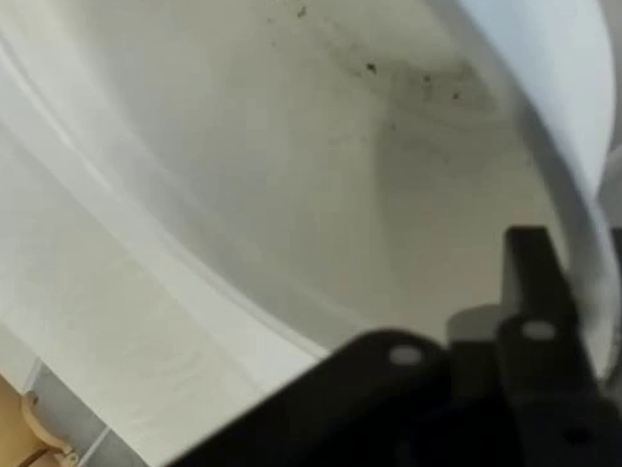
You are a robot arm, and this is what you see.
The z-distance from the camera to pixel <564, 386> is 10.9 cm.
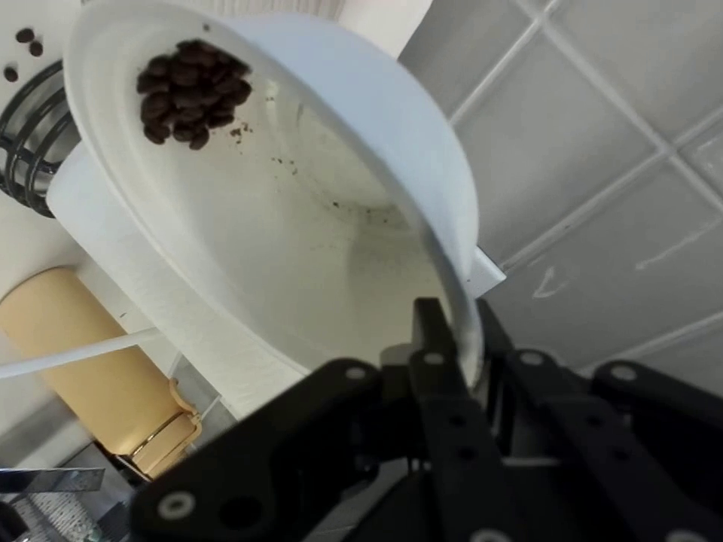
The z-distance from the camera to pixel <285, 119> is 23.1 cm.
